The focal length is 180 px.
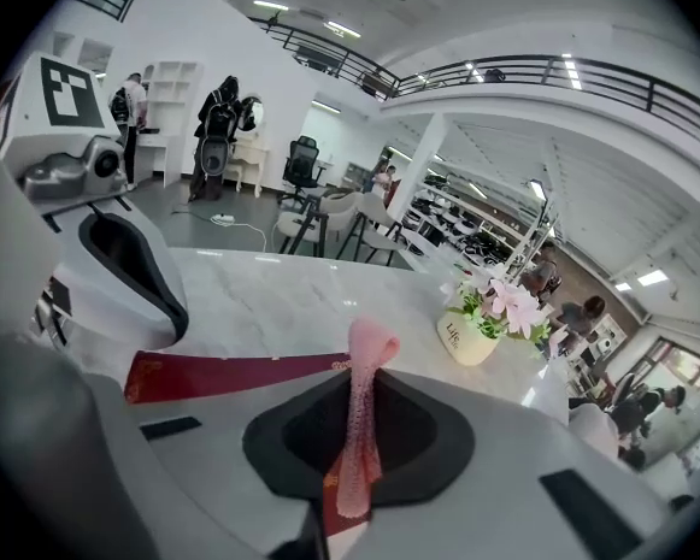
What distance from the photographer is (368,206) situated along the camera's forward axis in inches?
61.71

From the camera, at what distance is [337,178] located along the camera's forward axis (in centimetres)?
443.1

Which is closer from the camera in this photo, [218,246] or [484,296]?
[484,296]

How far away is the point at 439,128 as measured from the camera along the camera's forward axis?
7.222 ft

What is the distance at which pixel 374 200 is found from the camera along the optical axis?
1.618m

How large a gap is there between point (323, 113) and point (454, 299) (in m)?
5.042

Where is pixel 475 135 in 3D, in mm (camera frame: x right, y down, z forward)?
(2365, -2823, 2470)

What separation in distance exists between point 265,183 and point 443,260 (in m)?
3.193

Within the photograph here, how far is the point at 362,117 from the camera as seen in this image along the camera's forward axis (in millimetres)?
3608

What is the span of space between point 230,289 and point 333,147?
16.039ft

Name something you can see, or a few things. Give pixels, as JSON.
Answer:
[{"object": "pink cloth", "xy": [371, 342]}]

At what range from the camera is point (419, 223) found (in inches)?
134.50

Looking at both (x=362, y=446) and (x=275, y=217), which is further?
(x=275, y=217)

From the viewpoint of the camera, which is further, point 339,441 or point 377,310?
point 377,310

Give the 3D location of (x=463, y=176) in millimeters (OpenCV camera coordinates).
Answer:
(1762, -1651, 2320)

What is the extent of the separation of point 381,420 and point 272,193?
3599 mm

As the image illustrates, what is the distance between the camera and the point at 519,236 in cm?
136.1

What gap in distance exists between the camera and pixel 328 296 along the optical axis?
13.24 inches
